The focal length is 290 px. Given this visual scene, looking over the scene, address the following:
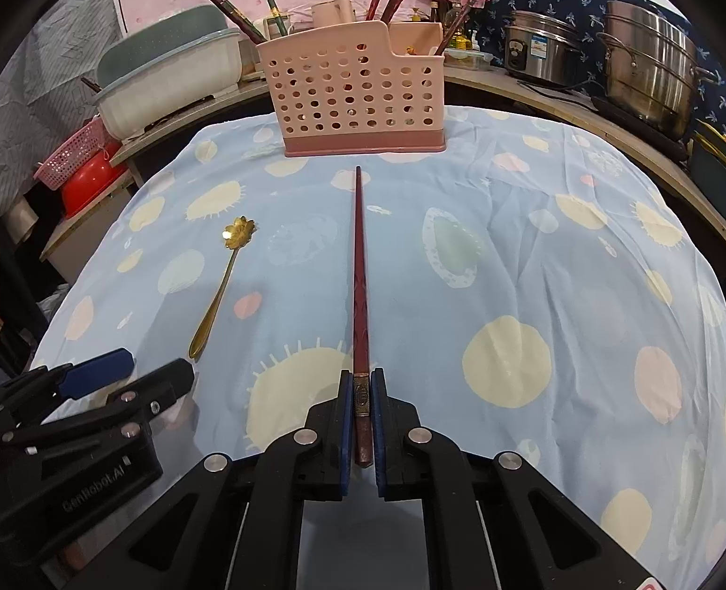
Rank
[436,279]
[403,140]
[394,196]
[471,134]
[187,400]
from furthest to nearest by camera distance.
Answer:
[471,134] → [403,140] → [394,196] → [436,279] → [187,400]

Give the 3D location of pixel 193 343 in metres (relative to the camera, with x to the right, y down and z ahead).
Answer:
(-0.100, 0.027, 0.149)

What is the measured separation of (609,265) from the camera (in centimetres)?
14.7

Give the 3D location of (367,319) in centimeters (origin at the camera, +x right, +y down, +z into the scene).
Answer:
(0.2, 1.3, 14.8)

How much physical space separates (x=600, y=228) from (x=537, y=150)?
14.5cm

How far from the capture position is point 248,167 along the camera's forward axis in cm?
29.7

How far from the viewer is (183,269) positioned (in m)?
0.196

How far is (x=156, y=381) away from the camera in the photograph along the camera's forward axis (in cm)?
10.4

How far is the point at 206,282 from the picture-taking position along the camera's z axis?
183mm

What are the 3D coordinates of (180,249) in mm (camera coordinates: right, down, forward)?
(-156, -40, 213)

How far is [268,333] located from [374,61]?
25.1 cm

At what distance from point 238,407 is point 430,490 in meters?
0.100

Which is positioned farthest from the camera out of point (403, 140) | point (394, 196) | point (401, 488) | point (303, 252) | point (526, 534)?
point (403, 140)

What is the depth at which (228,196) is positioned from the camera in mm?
257

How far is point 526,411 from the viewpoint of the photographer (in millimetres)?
106

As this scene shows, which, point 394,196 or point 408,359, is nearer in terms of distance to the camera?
point 408,359

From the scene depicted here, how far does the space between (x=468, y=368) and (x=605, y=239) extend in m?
0.160

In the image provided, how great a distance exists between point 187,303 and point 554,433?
0.735 ft

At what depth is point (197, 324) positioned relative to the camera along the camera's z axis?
160 mm

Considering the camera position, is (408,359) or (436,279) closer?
(408,359)

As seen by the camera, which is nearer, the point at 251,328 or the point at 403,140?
the point at 251,328

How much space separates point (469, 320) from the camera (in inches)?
5.54

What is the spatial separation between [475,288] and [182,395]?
6.53 inches
